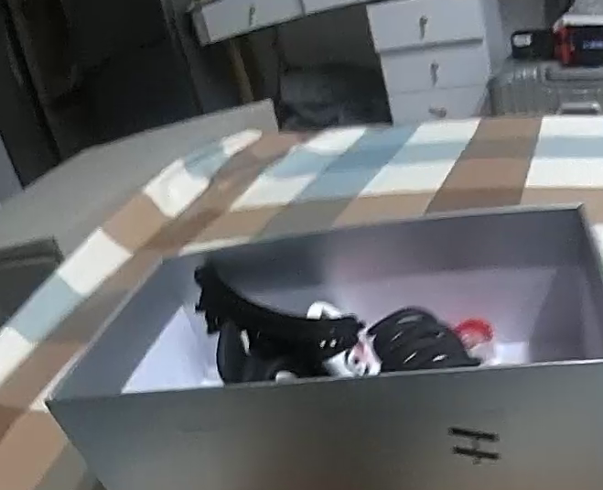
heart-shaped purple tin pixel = Not in this picture
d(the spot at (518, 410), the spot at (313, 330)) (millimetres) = 84
